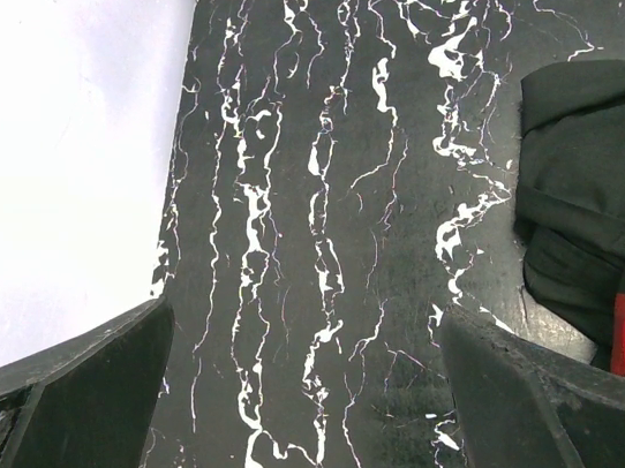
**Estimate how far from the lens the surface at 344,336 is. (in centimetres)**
30.8 centimetres

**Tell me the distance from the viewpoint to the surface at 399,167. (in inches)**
13.3 inches

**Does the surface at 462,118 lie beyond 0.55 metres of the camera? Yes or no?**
No

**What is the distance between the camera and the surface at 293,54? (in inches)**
16.5 inches

